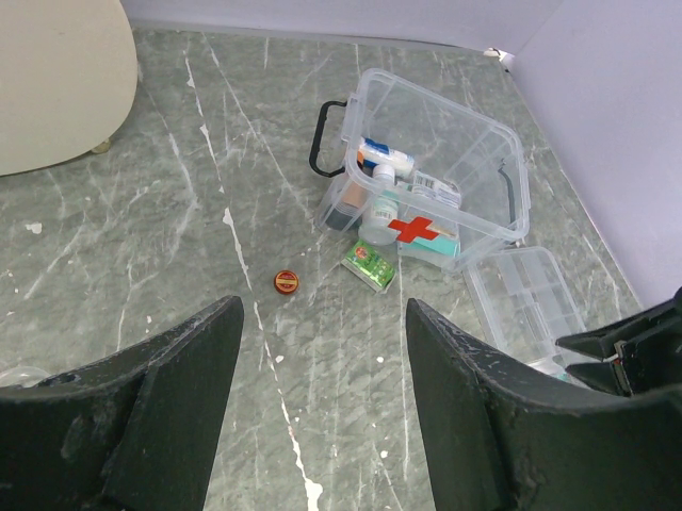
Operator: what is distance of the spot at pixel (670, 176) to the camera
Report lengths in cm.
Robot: 64.6cm.
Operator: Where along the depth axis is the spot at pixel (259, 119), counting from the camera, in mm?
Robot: 534mm.
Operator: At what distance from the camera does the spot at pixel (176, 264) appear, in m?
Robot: 0.419m.
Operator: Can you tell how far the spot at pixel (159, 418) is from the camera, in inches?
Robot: 3.4in.
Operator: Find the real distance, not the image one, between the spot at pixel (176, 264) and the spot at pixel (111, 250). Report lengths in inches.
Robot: 2.4in.
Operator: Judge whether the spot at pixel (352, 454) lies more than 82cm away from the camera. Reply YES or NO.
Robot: NO.
